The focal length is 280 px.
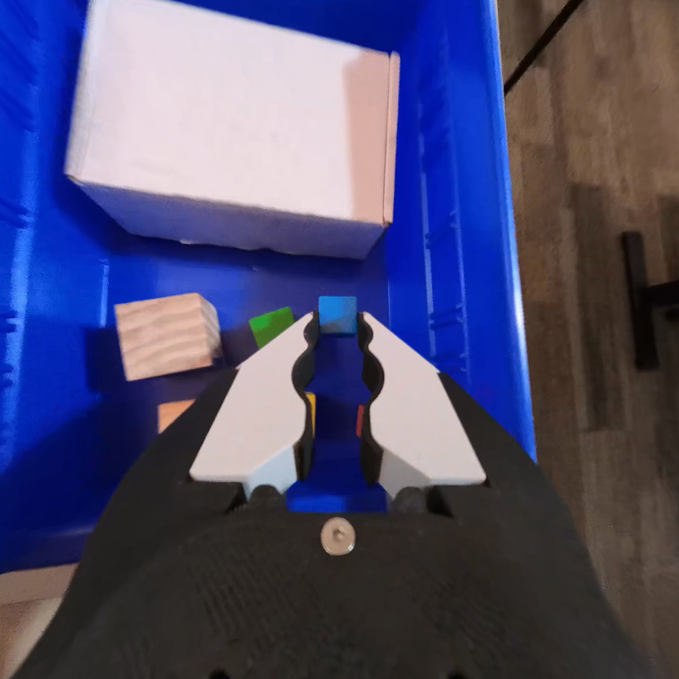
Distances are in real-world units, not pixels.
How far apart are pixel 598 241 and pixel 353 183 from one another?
4.839ft

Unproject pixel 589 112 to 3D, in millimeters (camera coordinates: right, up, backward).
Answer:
(1058, 959, -1206)

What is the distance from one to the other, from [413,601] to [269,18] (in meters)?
0.268

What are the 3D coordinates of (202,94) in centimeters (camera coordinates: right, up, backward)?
(-6.9, 12.3, -14.3)

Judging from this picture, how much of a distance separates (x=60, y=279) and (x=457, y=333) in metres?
0.199

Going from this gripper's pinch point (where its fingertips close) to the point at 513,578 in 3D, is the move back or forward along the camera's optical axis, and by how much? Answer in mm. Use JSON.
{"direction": "back", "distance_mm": 108}

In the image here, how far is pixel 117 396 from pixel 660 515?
68.91 inches

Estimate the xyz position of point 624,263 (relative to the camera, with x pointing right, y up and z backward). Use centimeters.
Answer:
(116.4, 30.8, -116.3)

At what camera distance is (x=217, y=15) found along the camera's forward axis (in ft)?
0.487

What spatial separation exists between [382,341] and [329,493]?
0.088 metres

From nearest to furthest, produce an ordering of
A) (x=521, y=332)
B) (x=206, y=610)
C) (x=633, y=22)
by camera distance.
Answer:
(x=206, y=610) < (x=521, y=332) < (x=633, y=22)

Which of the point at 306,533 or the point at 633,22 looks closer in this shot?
the point at 306,533

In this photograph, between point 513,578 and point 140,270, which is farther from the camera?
point 140,270

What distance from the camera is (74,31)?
0.501ft

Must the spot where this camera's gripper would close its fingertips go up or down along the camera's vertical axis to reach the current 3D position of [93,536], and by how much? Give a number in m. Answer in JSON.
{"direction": "down", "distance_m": 0.051}

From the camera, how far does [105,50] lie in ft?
0.448

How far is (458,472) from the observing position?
64mm

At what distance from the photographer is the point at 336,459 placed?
188 mm

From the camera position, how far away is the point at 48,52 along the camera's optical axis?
138mm

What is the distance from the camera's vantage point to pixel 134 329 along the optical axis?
0.141m

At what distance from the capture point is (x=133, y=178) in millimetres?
133

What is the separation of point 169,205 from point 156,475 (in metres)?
0.135

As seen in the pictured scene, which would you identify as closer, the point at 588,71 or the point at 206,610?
the point at 206,610

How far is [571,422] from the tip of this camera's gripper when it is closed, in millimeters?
1289

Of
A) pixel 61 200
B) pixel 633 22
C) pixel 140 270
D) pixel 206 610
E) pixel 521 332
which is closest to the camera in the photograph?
pixel 206 610

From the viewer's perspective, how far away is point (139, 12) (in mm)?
141

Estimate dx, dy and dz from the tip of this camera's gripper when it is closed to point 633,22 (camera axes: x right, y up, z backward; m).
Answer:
(1.343, 1.437, -1.150)
